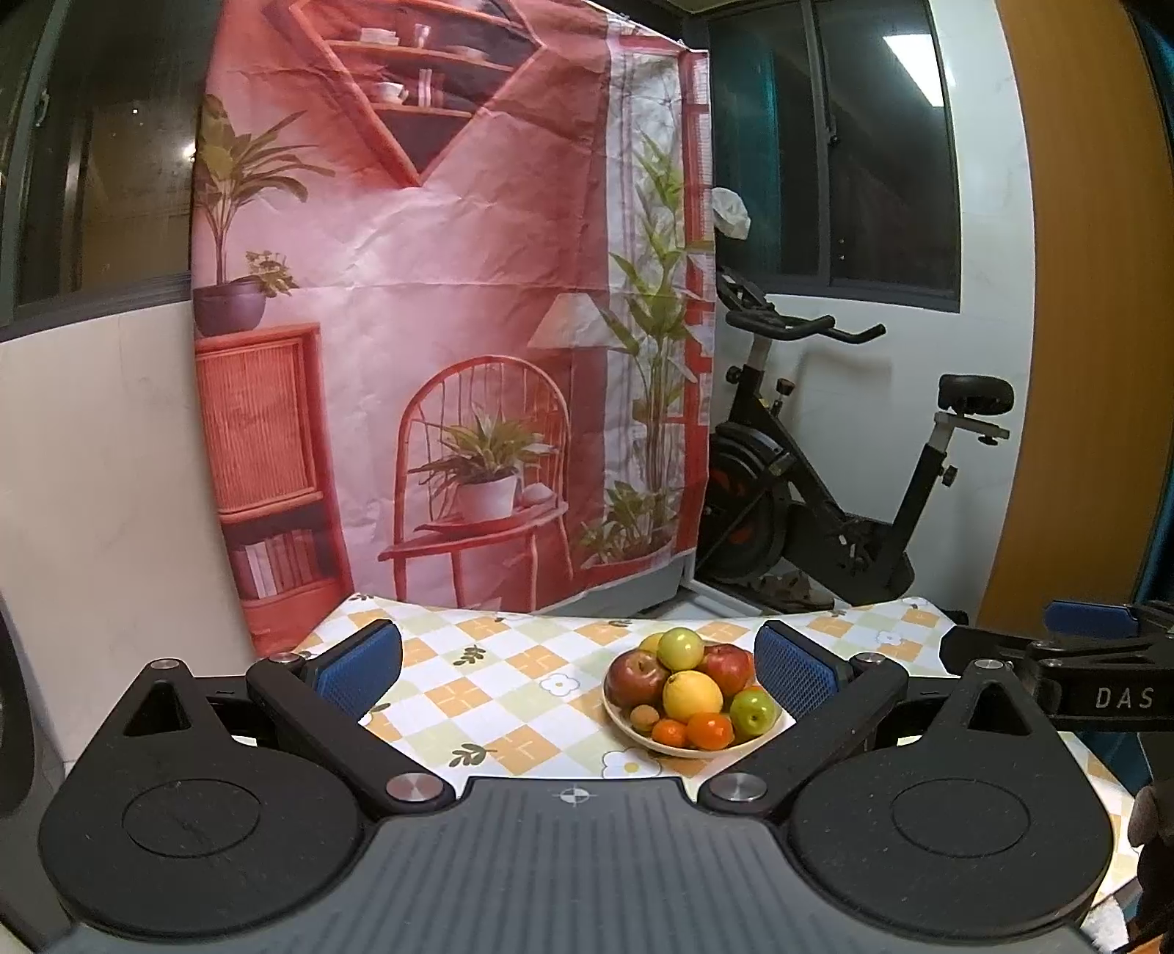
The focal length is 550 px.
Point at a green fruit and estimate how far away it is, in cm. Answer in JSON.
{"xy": [679, 650], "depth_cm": 51.9}
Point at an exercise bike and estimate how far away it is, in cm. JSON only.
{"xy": [768, 511], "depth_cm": 152.2}
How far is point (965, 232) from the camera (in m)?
1.112
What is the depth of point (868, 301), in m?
1.415
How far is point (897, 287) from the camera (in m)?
1.395
